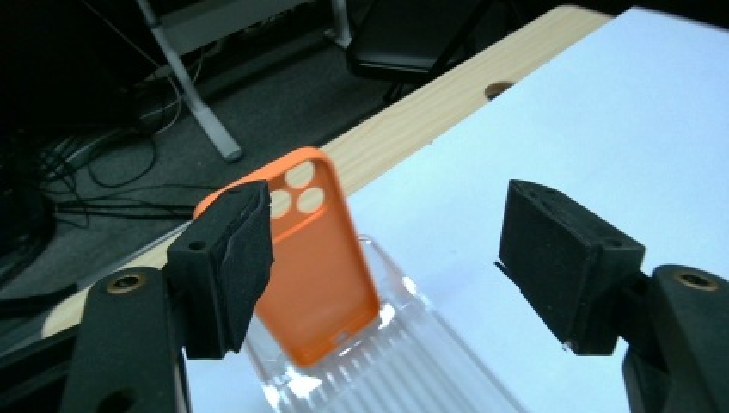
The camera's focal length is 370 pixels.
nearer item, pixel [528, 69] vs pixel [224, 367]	Pixel [224, 367].
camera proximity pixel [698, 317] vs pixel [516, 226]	Pixel [698, 317].
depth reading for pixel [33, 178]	1.363 m.
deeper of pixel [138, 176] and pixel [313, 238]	Pixel [138, 176].
